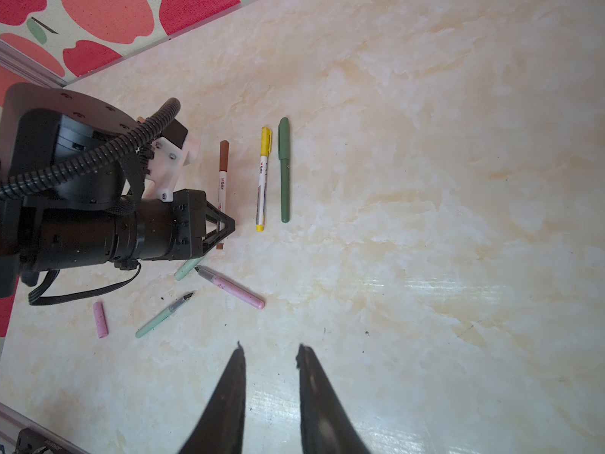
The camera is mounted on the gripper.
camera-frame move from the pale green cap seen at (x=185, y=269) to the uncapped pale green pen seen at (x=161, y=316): 1.5 in to the left, 2.7 in down and 0.1 in forward
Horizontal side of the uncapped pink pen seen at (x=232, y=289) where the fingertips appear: right
